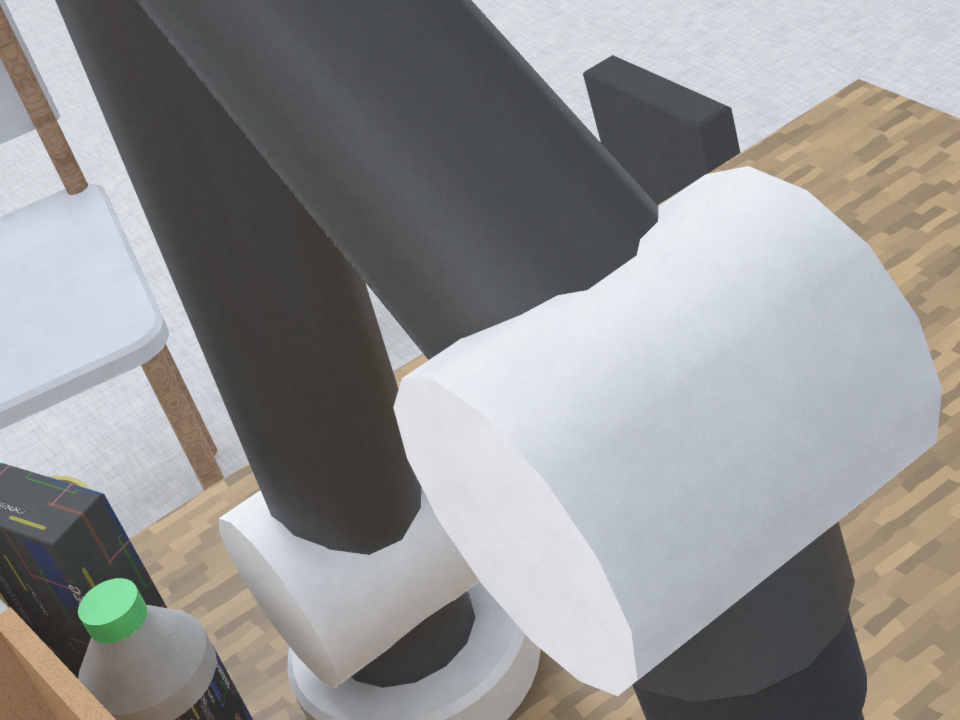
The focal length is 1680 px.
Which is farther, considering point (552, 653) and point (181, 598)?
point (181, 598)

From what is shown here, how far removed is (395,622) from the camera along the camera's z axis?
817 millimetres

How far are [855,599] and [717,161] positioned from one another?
142.3 cm

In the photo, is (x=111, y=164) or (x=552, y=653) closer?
(x=552, y=653)

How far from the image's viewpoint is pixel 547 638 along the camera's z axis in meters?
0.47

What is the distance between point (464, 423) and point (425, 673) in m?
0.46

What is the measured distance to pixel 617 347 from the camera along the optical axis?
0.42 meters

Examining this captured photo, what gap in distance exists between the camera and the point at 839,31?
2.83 metres

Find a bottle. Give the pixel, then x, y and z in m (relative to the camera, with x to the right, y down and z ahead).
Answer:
[152,660], at (-0.158, 0.145, 0.808)

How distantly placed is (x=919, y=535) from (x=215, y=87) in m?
0.53

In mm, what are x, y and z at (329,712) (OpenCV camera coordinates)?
(-77, 181, 860)

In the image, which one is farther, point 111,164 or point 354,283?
point 111,164

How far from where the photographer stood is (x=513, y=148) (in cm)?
45.5

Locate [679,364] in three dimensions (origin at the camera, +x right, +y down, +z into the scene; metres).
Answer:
(0.050, 0.001, 0.417)

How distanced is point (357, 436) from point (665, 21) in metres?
2.39

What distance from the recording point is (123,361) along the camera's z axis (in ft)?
5.92

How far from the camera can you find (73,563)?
834 mm

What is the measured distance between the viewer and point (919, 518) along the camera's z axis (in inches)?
35.54
